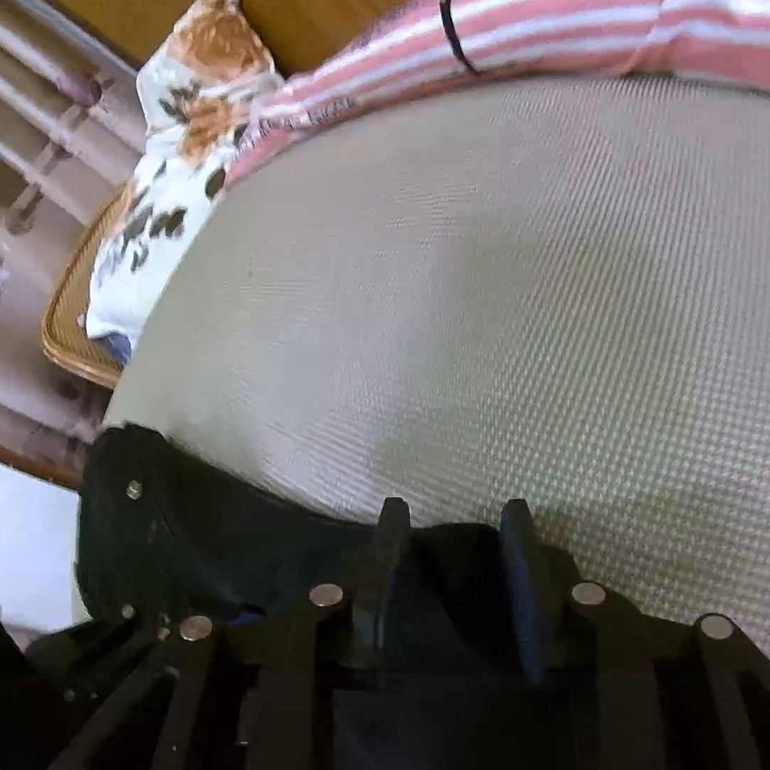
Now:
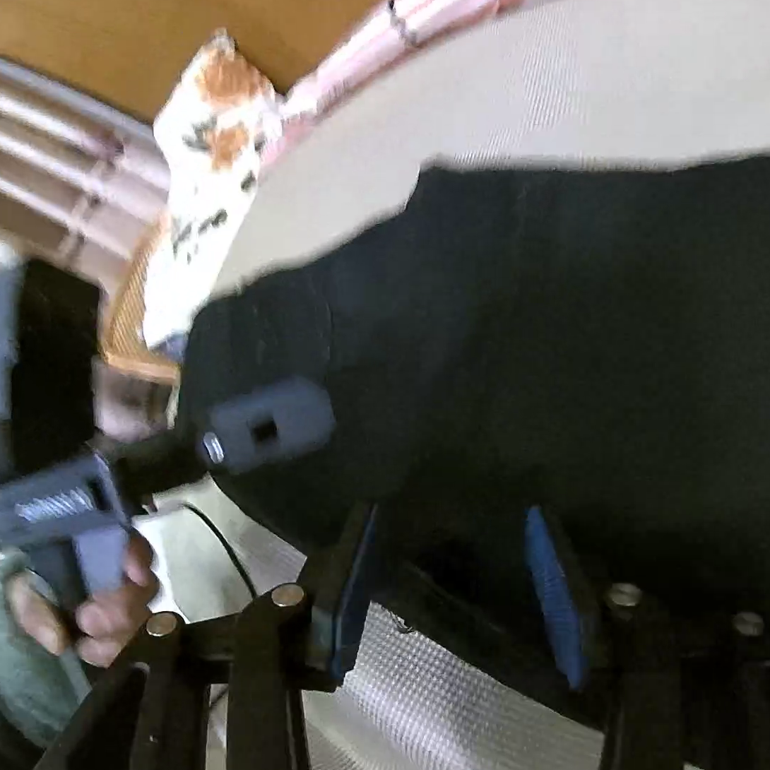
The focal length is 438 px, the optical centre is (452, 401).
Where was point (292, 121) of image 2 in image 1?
[276, 124]
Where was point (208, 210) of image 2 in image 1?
[167, 204]
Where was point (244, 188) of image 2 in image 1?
[208, 192]
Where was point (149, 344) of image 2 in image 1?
[89, 333]
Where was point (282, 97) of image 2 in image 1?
[282, 78]
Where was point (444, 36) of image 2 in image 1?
[523, 77]
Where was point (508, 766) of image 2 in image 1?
out of view
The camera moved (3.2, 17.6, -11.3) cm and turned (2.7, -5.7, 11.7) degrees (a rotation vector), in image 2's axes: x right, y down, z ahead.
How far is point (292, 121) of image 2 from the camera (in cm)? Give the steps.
In image 1: (276, 124)
Lens distortion: too large to triangulate
Estimated depth ≈ 50.6 cm
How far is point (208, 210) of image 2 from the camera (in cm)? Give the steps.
In image 1: (167, 204)
Lens distortion: too large to triangulate
Estimated depth ≈ 67.8 cm
